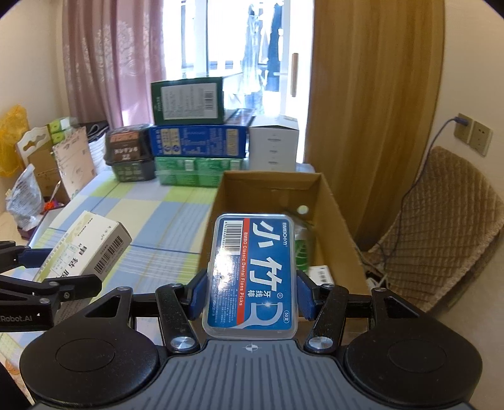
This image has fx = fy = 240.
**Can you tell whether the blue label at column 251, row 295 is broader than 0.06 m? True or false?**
False.

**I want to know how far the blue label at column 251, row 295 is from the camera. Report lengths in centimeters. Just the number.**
11.8

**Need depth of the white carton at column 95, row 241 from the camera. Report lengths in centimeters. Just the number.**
17.4

